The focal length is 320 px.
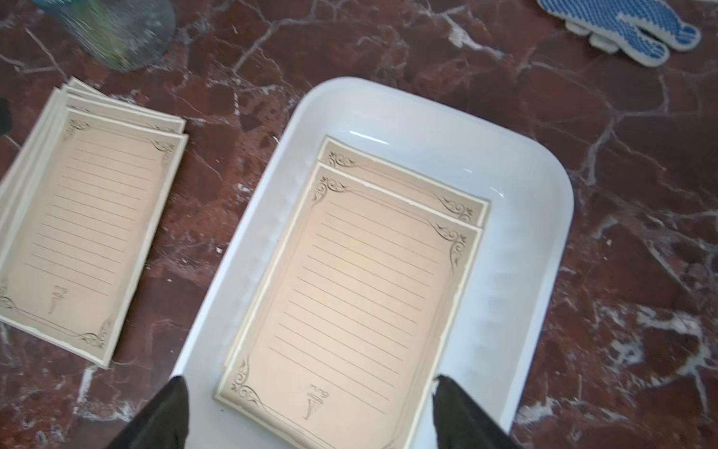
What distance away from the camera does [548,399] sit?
33.7 cm

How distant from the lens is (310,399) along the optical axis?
0.323 m

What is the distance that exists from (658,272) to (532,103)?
192mm

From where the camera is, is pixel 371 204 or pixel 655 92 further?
pixel 655 92

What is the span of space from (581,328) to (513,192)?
0.134 metres

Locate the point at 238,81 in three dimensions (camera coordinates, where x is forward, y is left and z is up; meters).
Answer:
(0.380, 0.153, 0.169)

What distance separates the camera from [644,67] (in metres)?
0.393

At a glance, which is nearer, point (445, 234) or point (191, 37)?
point (445, 234)

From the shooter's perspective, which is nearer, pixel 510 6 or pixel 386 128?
pixel 386 128

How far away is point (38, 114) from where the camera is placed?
14.41 inches

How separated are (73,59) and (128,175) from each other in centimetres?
19.7

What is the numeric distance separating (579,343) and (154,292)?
1.426ft

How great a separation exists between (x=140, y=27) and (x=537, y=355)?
0.542 meters

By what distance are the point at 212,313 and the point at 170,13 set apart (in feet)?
1.213

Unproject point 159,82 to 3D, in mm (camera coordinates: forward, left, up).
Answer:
(377, 262, 172)

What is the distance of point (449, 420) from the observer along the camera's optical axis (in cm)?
9.2

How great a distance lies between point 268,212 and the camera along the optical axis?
0.308 m

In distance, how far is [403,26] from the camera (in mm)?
397

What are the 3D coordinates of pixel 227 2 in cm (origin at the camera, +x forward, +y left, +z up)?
(39.9, 17.8, 28.0)

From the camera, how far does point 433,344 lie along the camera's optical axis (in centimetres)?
33.4

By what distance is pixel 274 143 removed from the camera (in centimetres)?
36.9
